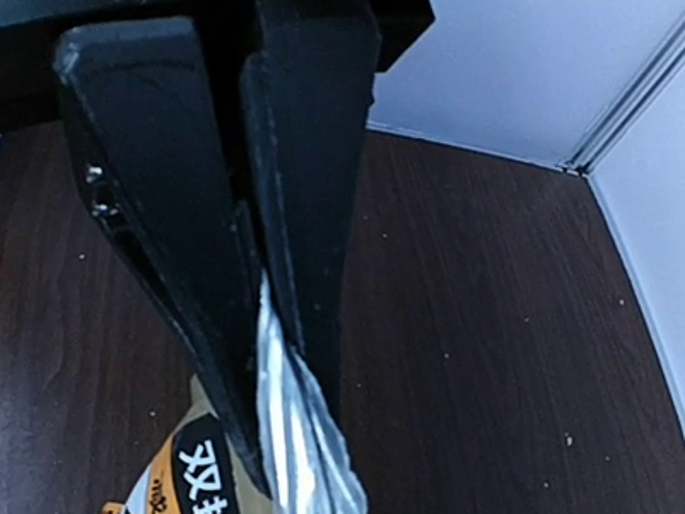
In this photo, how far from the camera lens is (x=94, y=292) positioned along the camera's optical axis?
424 millimetres

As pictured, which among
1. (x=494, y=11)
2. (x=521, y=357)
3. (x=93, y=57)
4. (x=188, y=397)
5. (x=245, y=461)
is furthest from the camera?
(x=494, y=11)

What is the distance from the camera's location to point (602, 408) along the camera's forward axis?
20.47 inches

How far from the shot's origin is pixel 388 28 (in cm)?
11.2

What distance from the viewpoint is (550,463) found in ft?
1.522

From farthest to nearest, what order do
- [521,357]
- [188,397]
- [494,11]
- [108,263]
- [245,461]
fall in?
[494,11] > [521,357] > [108,263] > [188,397] > [245,461]

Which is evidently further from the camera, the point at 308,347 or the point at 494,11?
the point at 494,11

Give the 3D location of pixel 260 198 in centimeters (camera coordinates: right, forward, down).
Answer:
(-1.2, 8.4, -0.9)

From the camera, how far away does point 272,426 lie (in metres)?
0.082

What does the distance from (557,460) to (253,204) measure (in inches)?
18.58

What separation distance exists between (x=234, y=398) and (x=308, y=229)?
2.8cm

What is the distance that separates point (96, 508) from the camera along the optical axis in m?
0.334

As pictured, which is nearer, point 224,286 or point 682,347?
point 224,286

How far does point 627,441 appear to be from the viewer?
0.507 m

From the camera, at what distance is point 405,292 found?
20.55 inches

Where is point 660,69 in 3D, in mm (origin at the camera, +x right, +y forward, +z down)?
(401, 640, -247)

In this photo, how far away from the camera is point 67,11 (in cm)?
6.7

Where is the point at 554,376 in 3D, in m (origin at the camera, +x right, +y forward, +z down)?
(0.203, 0.523, 0.113)

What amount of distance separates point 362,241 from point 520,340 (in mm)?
177

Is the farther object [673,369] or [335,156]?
[673,369]

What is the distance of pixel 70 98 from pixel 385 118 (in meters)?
0.659

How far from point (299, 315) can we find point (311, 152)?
2.4cm

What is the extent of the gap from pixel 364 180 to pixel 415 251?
0.094 meters
